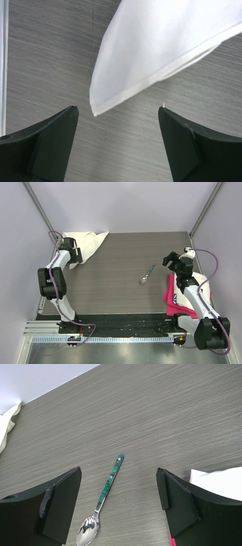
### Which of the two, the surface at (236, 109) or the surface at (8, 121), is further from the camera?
surface at (8, 121)

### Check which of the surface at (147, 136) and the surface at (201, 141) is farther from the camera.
surface at (147, 136)

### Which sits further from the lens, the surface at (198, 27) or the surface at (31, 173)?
surface at (198, 27)

